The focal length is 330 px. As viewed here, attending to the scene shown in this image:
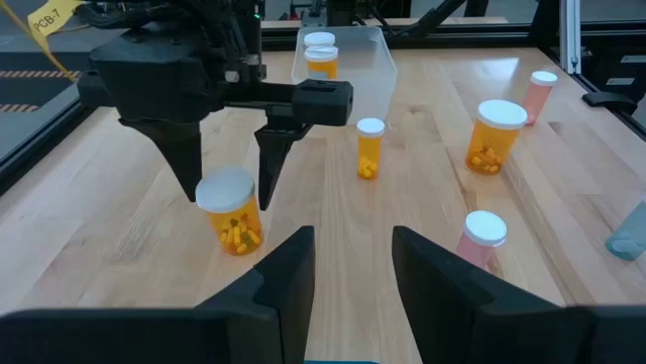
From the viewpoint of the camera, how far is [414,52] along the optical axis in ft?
1.919

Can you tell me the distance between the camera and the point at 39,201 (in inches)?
13.35

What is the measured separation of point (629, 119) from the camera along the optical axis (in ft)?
1.337

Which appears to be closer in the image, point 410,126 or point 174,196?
point 174,196

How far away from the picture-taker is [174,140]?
23.2 cm

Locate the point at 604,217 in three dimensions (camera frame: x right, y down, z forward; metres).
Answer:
(0.255, 0.029, 0.296)

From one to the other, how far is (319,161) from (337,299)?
16.9 centimetres

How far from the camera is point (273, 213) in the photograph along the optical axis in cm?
31.8

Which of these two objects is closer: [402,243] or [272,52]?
[402,243]

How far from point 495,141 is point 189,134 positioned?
0.920 ft

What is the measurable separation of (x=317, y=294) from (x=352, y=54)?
378 millimetres

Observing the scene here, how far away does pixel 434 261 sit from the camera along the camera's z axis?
7.8 centimetres

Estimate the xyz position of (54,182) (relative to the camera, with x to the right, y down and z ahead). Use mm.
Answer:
(-301, -4, 360)

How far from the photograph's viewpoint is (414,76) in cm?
51.6

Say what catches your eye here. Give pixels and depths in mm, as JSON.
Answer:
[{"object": "medicine bottle", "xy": [235, 209], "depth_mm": 242}]

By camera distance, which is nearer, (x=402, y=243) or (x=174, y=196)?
(x=402, y=243)

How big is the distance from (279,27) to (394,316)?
0.596 meters

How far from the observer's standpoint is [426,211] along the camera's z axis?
310 millimetres
